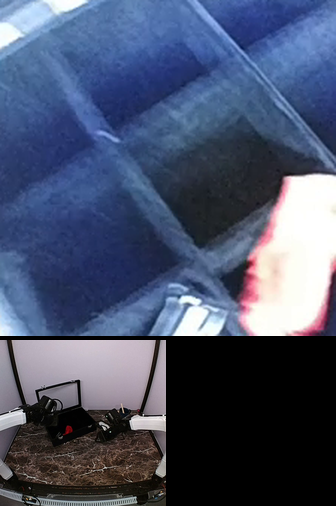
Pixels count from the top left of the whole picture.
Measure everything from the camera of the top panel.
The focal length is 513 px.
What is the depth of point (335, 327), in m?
0.251
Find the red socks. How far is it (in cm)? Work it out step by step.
Pixel: (300, 262)
Edge pixels: (254, 245), (332, 279)
Apparent size = √((332 - 254)² + (279 - 245)²) = 85 px
Actual size ≈ 4.4 cm
Depth = focal length × actual size / apparent size = 513 × 4.4 / 85 = 26.6 cm
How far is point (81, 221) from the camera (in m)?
0.267
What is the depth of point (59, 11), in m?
0.263
